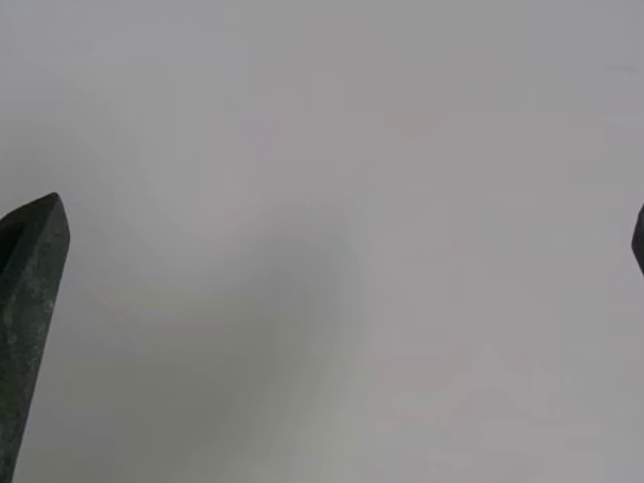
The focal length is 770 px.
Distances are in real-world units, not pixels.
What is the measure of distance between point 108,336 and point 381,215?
0.362 feet

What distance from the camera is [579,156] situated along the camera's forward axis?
0.294m

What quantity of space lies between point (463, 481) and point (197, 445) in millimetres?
90

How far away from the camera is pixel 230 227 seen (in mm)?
291

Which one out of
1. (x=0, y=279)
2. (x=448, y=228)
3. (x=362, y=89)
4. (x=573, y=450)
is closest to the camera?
(x=0, y=279)

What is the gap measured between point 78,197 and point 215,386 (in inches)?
3.73

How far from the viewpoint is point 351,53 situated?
31.7cm

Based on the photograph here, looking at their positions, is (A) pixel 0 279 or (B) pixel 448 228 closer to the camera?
(A) pixel 0 279

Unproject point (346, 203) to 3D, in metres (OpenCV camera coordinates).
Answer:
(0.009, -0.014, 0.292)

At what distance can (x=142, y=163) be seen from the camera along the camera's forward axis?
0.995 feet

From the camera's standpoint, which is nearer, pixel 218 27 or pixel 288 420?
pixel 288 420

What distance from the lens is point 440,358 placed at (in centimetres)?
26.8

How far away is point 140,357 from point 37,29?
0.158m

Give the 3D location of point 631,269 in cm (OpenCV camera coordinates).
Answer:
(11.0, 1.0, 27.6)

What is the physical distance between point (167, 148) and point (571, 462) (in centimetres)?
18.8

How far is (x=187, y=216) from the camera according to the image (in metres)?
0.293

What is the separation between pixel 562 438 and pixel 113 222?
181 mm

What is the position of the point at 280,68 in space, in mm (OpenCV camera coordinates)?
(-17, -71, 316)

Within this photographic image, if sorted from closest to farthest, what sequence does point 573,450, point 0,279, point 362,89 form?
1. point 0,279
2. point 573,450
3. point 362,89

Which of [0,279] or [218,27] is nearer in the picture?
[0,279]

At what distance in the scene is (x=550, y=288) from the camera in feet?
0.902

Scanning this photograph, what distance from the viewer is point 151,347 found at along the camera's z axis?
0.275 m

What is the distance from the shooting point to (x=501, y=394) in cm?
26.2
